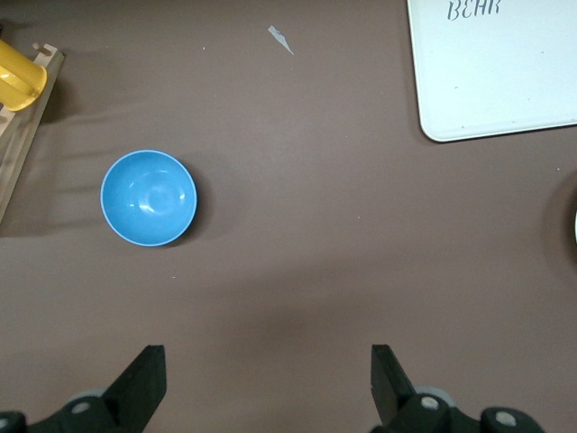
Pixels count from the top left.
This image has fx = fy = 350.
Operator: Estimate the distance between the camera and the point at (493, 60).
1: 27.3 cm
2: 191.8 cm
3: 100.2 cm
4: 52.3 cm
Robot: 4
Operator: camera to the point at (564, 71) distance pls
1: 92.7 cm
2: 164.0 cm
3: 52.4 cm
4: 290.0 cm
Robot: 3
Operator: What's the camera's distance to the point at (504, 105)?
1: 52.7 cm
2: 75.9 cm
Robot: 1
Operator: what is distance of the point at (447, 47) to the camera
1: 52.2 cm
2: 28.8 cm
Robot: 1
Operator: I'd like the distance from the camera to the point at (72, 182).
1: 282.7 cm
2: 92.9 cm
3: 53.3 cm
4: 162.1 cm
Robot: 3
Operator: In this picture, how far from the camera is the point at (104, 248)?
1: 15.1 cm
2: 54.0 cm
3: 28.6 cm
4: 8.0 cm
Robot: 2
